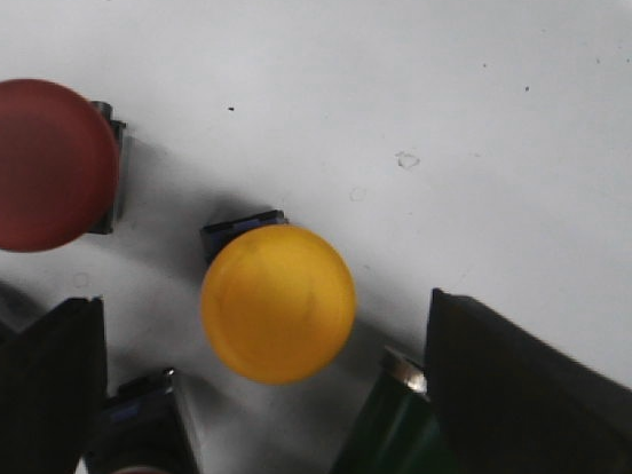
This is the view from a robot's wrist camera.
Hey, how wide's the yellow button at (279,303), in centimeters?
3.8 centimeters.

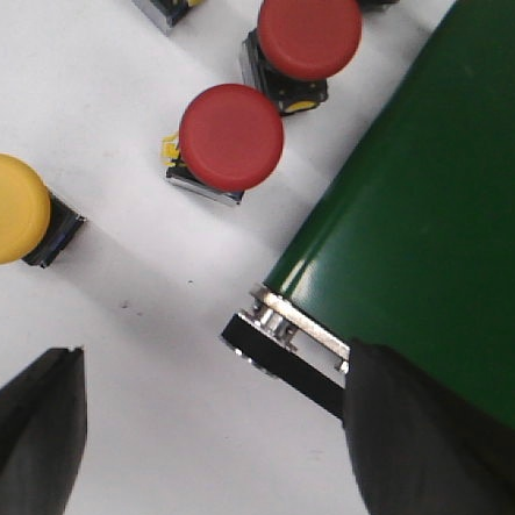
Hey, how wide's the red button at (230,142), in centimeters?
3.7 centimeters.

